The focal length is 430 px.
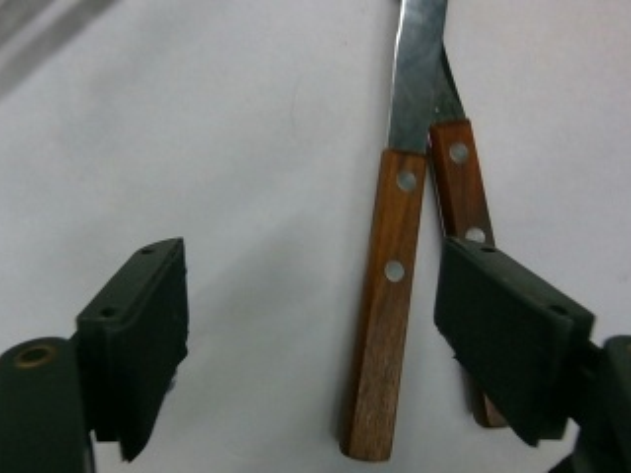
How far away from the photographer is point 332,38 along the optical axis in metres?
0.140

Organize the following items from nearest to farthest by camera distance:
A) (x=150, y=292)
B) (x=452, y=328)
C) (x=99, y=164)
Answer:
(x=150, y=292) → (x=452, y=328) → (x=99, y=164)

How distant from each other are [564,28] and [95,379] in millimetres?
169

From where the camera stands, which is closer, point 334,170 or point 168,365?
point 168,365

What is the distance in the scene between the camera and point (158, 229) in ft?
0.444

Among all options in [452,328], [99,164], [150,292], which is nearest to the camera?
[150,292]

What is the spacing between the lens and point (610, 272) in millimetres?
150

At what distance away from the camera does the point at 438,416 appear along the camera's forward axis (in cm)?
14.5

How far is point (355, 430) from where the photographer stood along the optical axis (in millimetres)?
134

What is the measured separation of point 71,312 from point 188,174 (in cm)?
5.9

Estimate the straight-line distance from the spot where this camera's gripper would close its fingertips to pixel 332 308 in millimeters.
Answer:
32

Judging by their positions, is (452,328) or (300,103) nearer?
(452,328)

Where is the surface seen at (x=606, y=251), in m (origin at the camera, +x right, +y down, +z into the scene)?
(0.096, 0.005, 0.150)

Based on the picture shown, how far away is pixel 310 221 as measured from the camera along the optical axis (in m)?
0.140

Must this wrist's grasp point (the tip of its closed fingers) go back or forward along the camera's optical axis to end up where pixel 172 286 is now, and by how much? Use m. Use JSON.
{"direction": "back", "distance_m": 0.029}

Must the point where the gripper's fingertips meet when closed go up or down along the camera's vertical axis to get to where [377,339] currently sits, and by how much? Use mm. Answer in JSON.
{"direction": "down", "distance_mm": 25}

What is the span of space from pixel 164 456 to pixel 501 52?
0.173 meters

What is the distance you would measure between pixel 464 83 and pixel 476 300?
86 millimetres

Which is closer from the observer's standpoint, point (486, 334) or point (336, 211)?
point (486, 334)

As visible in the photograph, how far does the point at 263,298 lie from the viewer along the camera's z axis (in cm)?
13.9

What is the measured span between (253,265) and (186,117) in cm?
5.3

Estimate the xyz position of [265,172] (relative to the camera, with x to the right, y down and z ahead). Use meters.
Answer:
(-0.017, -0.021, 0.138)

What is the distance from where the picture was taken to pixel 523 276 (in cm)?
8.2

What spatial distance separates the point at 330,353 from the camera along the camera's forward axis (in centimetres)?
14.1

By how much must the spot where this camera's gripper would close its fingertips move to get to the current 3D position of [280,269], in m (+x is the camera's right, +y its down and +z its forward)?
(-0.011, 0.003, 0.025)

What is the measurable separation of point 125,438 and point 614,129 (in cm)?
16.8

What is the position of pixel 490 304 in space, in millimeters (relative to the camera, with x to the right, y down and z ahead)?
(33, 13, 84)
